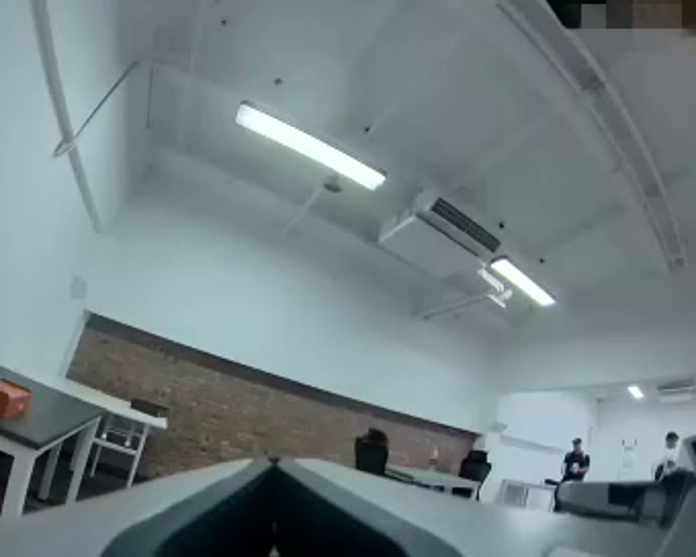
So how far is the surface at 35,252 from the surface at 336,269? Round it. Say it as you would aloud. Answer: two hundred eighty-five centimetres
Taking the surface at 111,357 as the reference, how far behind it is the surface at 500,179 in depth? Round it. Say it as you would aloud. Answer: sixty-six centimetres
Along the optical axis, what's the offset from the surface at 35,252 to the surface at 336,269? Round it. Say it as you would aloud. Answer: two hundred twenty-nine centimetres
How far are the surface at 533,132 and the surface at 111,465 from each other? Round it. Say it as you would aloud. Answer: four hundred thirty-four centimetres
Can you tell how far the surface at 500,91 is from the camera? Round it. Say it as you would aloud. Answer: two hundred nine centimetres
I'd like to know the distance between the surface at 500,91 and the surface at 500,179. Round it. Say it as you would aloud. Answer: eighty-four centimetres
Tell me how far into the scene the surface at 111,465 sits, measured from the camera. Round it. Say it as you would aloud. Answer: one hundred eighty centimetres
